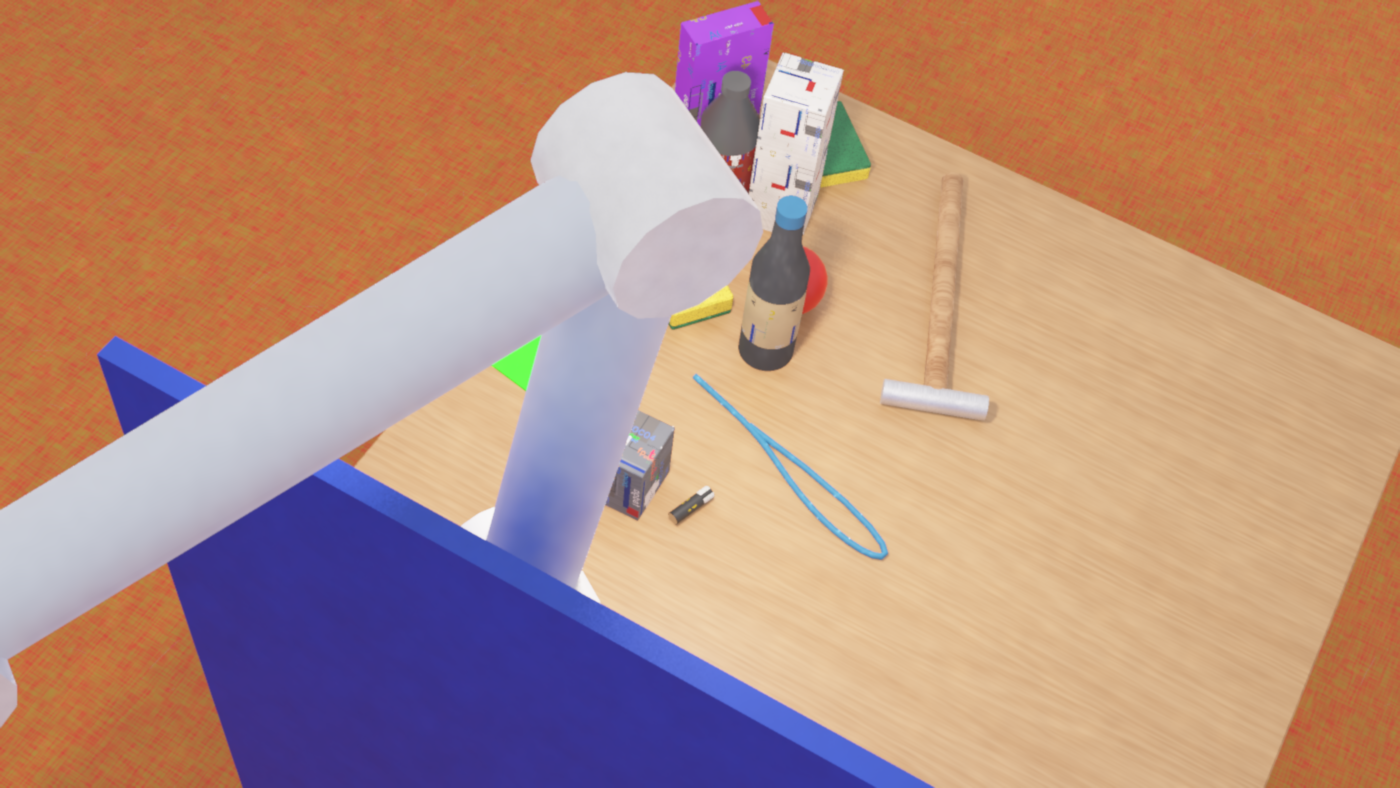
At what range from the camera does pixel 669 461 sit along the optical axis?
1776mm

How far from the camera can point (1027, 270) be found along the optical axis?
78.36 inches

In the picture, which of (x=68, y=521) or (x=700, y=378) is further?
(x=700, y=378)

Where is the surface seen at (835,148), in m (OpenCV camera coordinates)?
(0.156, -0.283, 2.039)

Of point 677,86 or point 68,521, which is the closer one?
point 68,521

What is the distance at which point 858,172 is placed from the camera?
2.033m

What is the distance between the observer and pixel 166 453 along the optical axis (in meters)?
1.111

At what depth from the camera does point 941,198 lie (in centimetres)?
201.8

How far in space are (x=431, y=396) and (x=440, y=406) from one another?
68.1 centimetres

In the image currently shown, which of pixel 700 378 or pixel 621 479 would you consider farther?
pixel 700 378

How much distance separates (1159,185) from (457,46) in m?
1.237

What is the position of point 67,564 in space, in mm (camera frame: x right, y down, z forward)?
(-395, 107, 1107)

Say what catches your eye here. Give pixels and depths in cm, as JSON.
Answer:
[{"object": "battery", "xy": [691, 505], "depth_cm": 176.2}]

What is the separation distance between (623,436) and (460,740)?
331mm

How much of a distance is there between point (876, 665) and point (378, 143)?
62.57 inches

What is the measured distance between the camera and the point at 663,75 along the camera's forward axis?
3.090 meters

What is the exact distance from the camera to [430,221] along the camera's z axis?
286.0 cm

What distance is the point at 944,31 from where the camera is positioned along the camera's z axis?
3210mm
